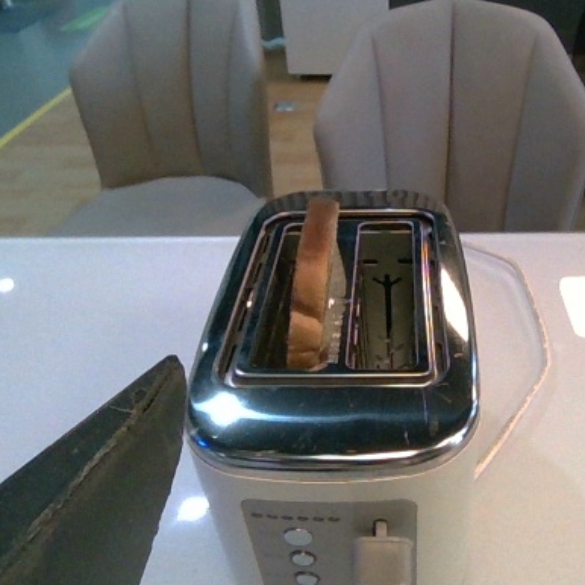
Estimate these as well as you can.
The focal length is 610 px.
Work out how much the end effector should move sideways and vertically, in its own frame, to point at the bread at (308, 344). 4.9 cm left and 13.9 cm down
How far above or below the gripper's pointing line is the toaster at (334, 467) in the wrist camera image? 15.1 cm down
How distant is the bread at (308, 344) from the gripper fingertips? 23.2 cm
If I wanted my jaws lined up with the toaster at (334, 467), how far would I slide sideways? 3.0 cm left
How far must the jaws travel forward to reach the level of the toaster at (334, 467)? 10.8 cm
